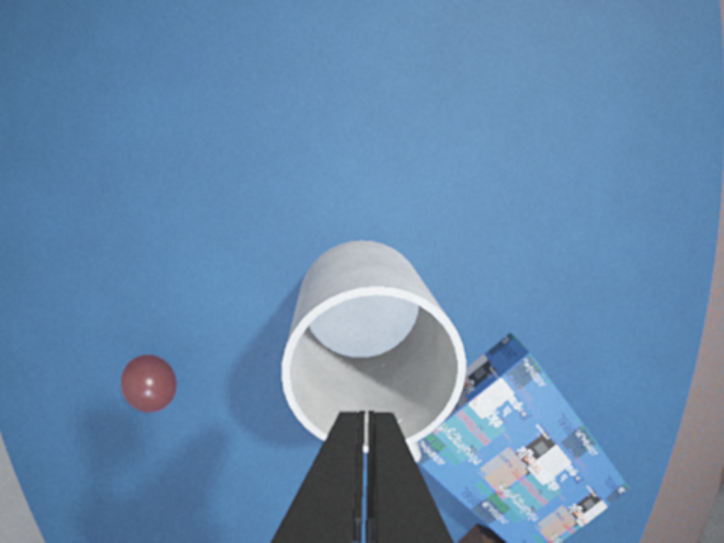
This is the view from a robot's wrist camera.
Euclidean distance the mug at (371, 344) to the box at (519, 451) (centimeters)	12
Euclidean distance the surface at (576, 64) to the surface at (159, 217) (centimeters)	29
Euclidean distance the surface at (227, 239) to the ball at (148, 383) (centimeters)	10
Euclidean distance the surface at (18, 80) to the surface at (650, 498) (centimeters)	63
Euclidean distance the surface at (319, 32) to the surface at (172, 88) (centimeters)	9
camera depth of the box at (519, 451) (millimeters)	295
